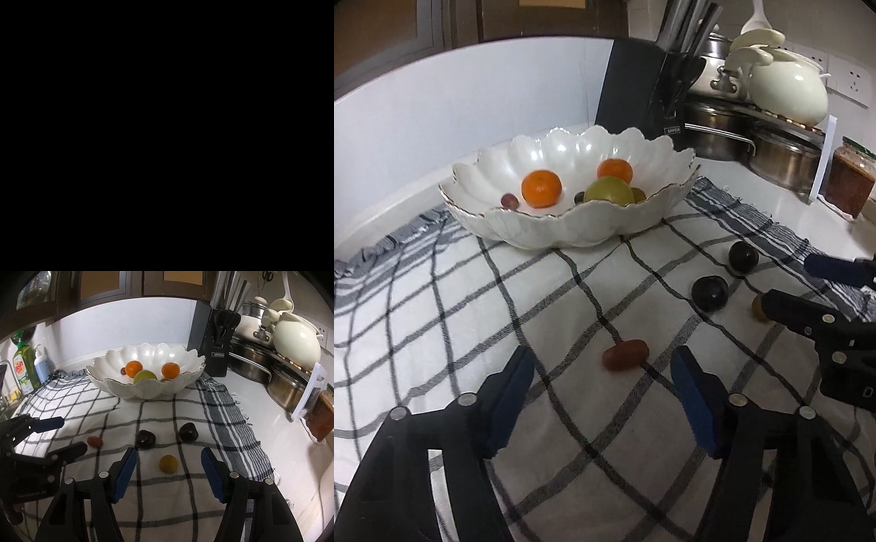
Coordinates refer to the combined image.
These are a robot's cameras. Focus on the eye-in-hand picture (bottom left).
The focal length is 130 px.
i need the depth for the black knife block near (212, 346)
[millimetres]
Around 297 mm.
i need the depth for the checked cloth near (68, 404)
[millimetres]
Around 247 mm.
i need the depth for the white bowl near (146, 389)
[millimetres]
Around 198 mm.
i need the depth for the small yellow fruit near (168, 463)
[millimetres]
Around 142 mm.
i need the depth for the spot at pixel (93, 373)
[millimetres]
Around 243 mm.
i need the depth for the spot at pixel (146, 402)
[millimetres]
Around 249 mm.
